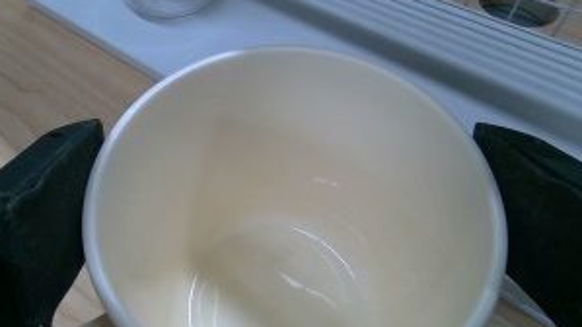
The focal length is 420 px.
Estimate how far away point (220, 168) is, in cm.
12.9
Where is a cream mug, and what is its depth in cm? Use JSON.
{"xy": [294, 226], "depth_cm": 14.5}
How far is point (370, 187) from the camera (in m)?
0.119
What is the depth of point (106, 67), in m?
0.265
